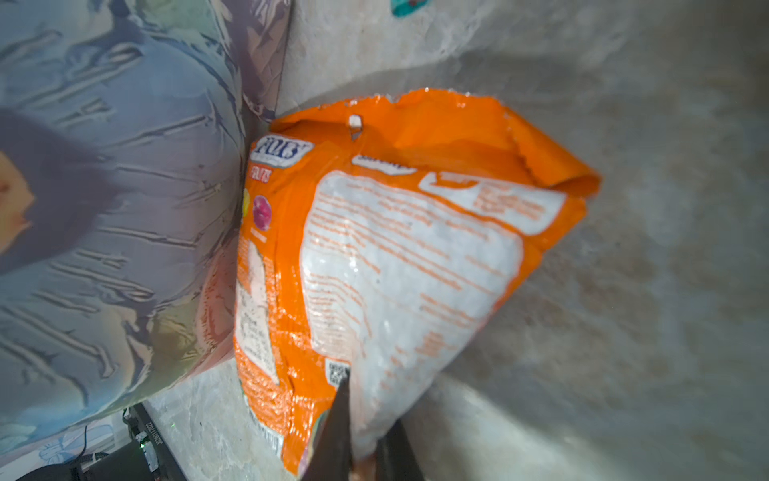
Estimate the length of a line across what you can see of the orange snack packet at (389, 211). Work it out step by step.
True size: about 13.3 cm
Opposite edges: (240, 378), (491, 98)
Apparent size = sqrt((491 - 240)^2 + (378 - 98)^2) = 376 px
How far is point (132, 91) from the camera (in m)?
0.073
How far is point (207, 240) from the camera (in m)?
0.111
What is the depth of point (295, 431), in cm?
9.7
